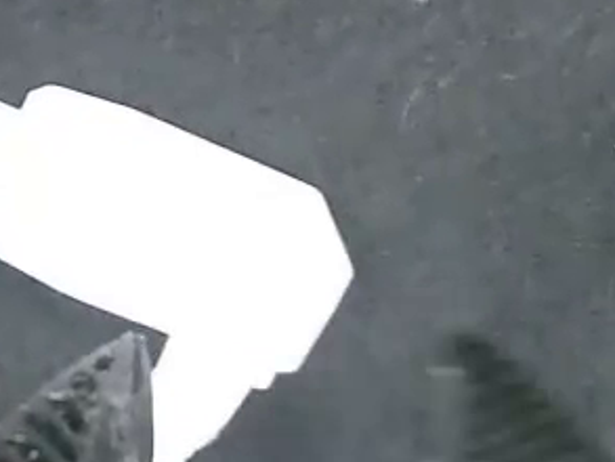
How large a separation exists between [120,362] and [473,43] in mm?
76

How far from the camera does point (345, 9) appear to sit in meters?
0.147

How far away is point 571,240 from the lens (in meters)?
0.175

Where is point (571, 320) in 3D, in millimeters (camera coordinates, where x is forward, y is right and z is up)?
(182, 49, -17)

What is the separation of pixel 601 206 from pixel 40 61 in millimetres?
100

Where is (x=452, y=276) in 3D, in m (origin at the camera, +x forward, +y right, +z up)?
(0.172, 0.026, -0.008)

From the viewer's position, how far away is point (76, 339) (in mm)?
157

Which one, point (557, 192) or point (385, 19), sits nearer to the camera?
point (385, 19)

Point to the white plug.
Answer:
(147, 223)

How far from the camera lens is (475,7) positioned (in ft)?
0.499

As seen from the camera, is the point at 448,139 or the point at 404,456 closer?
the point at 448,139

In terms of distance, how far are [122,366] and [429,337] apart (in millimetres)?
72

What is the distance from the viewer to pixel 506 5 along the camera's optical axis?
0.503ft

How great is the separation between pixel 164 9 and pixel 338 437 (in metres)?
0.086

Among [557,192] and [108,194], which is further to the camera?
[557,192]

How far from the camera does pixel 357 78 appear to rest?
152 mm

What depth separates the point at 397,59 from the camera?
15.3cm

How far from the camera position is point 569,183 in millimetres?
170
